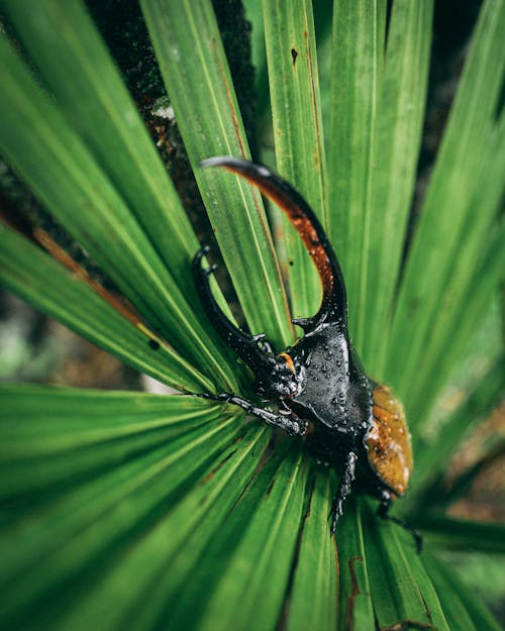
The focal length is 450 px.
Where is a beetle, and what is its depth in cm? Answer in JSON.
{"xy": [317, 369], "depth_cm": 11.5}
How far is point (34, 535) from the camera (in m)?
0.062
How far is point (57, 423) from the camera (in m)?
0.069
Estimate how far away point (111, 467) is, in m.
0.074
